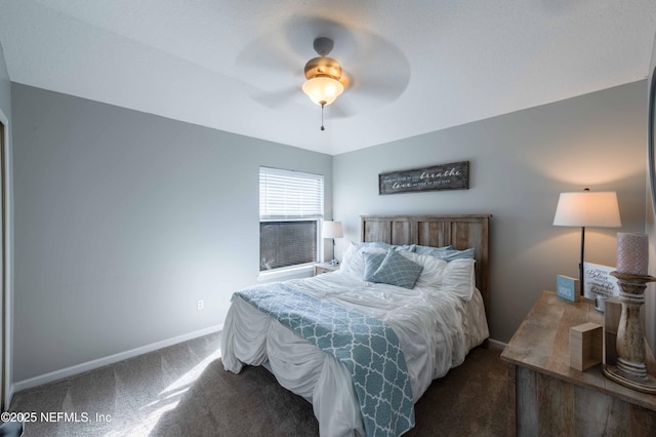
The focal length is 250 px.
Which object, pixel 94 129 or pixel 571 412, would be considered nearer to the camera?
pixel 571 412

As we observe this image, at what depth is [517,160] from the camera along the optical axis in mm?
2588

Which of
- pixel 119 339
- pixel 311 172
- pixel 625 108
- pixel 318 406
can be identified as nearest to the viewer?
pixel 318 406

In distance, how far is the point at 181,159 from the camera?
114 inches

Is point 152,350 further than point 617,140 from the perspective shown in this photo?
Yes

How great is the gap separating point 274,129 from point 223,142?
69 centimetres

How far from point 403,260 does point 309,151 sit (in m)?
2.35

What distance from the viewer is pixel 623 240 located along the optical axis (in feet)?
3.45

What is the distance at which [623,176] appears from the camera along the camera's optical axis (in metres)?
2.06

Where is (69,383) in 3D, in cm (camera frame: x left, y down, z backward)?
(219, 139, -213)

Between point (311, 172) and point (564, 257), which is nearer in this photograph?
point (564, 257)

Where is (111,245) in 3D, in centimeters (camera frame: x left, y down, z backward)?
(211, 26, -246)

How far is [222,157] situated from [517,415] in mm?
3442

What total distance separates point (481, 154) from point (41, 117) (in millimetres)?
4202

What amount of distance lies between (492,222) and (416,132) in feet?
4.69

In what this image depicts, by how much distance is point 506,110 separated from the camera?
102 inches

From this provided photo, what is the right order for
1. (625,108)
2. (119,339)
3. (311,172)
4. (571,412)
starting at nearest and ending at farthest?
(571,412) < (625,108) < (119,339) < (311,172)

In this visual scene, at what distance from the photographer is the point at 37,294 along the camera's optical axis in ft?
7.00

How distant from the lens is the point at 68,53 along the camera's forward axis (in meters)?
1.99

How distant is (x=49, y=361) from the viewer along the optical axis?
2168mm

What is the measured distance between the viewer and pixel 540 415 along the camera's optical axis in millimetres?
1124

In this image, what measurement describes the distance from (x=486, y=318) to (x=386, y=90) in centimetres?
259

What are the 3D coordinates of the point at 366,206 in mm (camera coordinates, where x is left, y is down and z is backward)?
(-604, -185, -3959)
